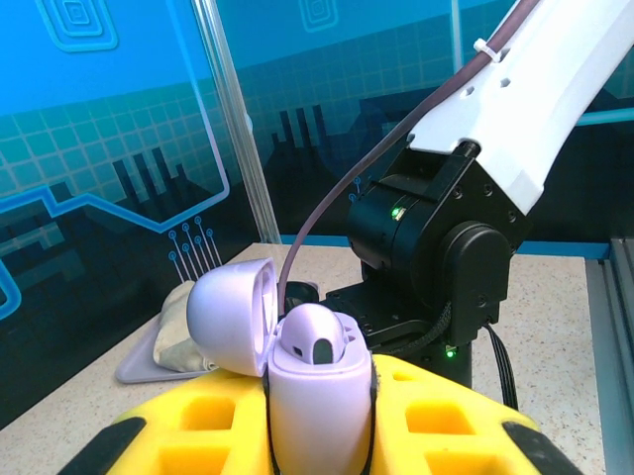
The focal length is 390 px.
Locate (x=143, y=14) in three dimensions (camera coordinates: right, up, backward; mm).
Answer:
(-327, 420, -719)

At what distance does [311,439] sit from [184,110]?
84.6 centimetres

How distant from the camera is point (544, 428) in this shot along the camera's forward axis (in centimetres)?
37.2

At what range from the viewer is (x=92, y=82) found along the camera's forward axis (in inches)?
25.43

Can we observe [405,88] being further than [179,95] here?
No

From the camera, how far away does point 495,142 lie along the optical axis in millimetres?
173

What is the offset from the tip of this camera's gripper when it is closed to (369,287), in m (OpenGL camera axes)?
(0.029, 0.005, -0.132)

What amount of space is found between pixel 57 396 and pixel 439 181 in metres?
0.664

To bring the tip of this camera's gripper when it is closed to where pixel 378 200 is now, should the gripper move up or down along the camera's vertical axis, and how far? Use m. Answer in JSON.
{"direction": "up", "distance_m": 0.054}

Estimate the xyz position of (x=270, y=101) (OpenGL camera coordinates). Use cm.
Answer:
(-10.3, 30.4, -86.3)

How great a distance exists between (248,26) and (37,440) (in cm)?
81.0

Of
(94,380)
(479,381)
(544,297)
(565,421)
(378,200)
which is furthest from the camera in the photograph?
(94,380)

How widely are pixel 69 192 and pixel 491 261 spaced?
0.661 m

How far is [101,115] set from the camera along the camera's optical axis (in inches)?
25.97

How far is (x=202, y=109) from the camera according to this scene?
2.767 feet

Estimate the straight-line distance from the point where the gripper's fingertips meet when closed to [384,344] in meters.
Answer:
0.103

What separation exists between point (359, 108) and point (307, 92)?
12.1 cm

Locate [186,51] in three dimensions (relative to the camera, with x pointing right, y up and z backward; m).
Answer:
(-0.273, 0.389, -0.803)

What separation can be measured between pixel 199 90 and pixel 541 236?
2.462 ft

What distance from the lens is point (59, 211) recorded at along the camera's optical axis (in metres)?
0.608

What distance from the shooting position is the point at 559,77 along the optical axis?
0.598 ft

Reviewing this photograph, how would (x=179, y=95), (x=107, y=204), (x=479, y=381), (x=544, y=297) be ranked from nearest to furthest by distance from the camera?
(x=479, y=381) → (x=544, y=297) → (x=107, y=204) → (x=179, y=95)

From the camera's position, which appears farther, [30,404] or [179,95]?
[179,95]

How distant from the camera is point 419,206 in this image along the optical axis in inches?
6.97

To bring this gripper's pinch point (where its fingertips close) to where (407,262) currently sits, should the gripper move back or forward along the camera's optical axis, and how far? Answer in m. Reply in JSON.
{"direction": "forward", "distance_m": 0.079}

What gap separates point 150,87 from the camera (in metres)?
0.738

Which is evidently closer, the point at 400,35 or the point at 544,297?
the point at 544,297
